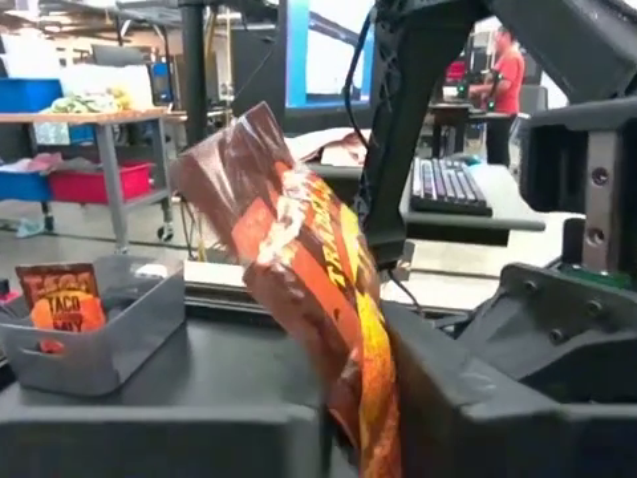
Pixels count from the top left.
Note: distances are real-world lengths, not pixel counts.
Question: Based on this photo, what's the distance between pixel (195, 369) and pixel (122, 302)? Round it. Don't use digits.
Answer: eight inches

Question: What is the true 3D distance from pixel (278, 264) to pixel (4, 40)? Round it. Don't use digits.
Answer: two hundred twenty-four inches

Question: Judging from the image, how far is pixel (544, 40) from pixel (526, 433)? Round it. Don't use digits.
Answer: ten inches

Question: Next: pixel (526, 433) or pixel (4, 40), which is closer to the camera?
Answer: pixel (526, 433)

